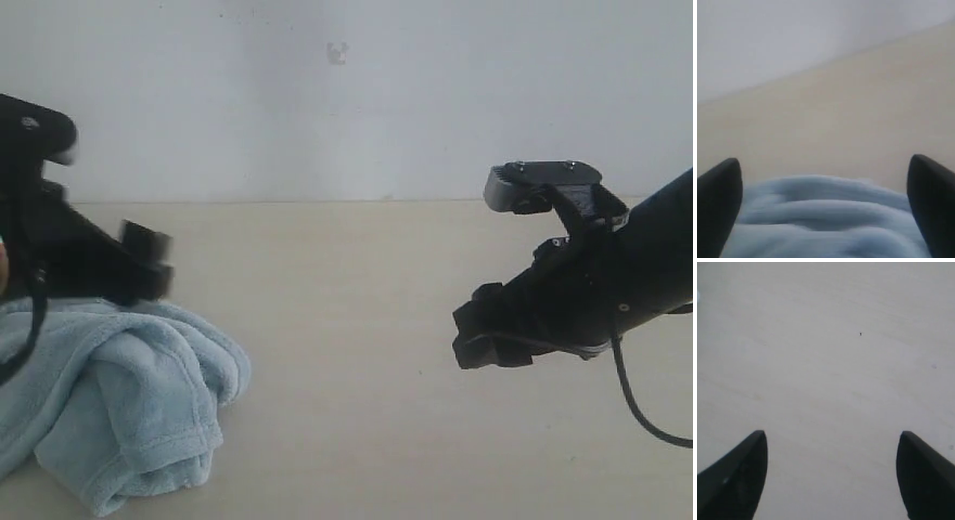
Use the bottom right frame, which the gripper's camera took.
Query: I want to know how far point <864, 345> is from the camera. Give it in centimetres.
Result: 26.0
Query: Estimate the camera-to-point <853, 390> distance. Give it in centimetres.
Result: 25.8
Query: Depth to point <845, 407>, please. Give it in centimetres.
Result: 25.8
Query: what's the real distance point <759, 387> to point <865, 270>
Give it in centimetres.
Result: 16.4
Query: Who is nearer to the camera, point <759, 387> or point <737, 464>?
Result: point <737, 464>
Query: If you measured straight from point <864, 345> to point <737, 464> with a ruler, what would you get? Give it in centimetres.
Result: 19.7
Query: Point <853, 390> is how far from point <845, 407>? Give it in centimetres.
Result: 1.8
